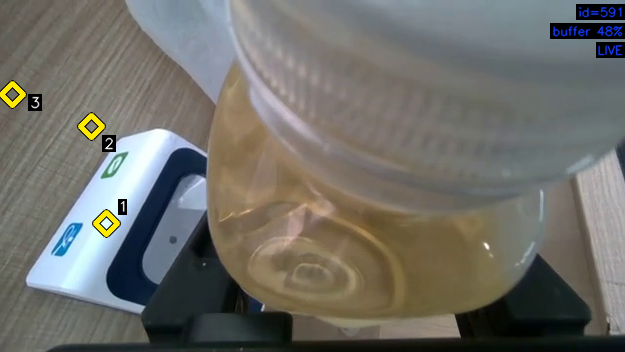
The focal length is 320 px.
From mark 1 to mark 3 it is 9.3 cm.
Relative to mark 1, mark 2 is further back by 4.3 cm.
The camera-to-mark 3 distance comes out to 17.2 cm.
